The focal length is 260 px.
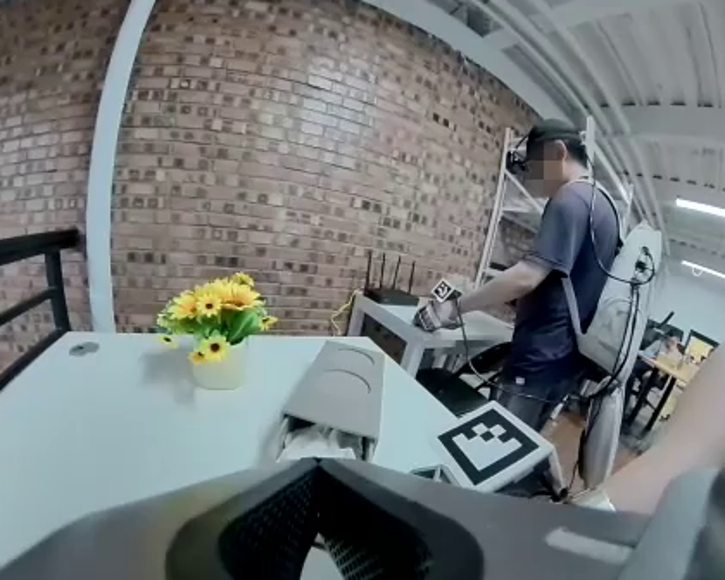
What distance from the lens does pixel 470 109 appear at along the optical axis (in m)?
1.494

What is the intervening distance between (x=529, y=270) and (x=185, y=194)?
130.3 cm

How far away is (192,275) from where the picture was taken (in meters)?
1.033

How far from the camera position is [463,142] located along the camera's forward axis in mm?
1523

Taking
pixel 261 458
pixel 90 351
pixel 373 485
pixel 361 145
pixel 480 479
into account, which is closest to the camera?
pixel 373 485

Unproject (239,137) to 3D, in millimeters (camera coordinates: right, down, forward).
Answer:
(-504, -684, 997)

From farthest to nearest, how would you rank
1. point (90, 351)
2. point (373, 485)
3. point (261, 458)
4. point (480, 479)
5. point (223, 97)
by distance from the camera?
point (223, 97) > point (90, 351) > point (261, 458) > point (480, 479) > point (373, 485)

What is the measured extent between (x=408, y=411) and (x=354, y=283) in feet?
3.359

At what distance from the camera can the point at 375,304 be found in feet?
3.974

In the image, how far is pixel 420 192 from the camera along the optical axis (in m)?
1.463

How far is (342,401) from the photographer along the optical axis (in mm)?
314

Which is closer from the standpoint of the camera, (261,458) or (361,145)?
(261,458)

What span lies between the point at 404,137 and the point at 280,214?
2.580 feet

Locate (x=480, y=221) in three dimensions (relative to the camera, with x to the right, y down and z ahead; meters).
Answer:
(0.789, -0.464, 1.722)

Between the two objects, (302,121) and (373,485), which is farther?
(302,121)

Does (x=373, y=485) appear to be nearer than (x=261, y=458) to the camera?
Yes

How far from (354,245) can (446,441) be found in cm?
124.5

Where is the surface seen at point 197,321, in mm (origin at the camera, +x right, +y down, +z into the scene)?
(-239, 41, 330)

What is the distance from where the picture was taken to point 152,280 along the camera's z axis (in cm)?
95.0

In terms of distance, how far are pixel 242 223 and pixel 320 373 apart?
3.158 ft

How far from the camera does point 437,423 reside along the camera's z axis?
0.407 metres

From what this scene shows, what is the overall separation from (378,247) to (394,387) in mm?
1019

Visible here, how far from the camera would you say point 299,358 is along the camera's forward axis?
526 millimetres
